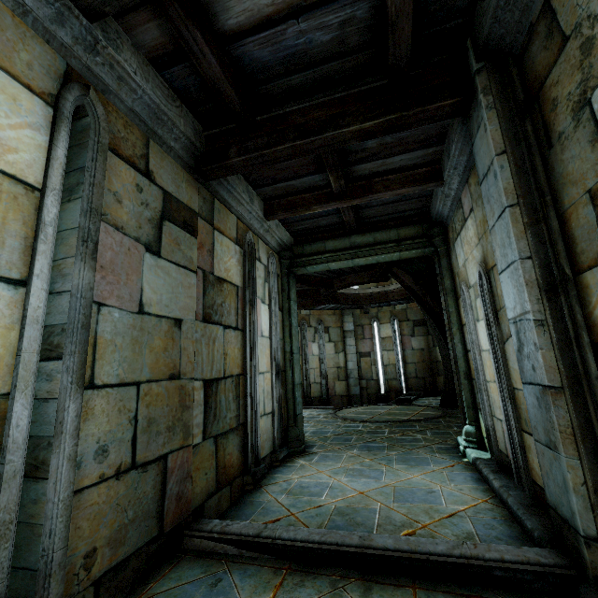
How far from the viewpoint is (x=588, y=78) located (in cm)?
163

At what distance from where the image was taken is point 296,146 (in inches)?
128

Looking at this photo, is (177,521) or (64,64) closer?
(64,64)

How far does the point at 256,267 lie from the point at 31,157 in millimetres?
3349

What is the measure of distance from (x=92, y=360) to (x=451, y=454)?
5.33 metres

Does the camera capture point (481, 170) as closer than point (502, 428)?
Yes

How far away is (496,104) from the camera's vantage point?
98.3 inches

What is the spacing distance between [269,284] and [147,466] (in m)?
3.50

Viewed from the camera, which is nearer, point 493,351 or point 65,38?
point 65,38

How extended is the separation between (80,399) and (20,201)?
1286mm

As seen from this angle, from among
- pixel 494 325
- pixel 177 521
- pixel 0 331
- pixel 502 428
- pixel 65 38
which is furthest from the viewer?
pixel 502 428

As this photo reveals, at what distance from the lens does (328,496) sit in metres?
3.61

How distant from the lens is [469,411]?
4.91 metres

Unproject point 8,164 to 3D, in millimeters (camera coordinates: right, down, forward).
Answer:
(-1719, -794, 1771)

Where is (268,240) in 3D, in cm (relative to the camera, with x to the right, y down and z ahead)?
(-57, -110, 566)

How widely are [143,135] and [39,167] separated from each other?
1190 mm

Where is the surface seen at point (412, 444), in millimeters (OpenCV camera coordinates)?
(2154, 2756, 5672)

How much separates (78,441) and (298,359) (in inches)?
183

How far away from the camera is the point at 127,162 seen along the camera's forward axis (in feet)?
8.67

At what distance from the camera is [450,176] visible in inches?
167

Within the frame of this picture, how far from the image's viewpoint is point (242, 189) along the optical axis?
4473 mm

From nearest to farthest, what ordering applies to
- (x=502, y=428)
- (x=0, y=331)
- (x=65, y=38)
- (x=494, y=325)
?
(x=0, y=331) → (x=65, y=38) → (x=494, y=325) → (x=502, y=428)

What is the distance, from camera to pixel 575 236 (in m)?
1.90
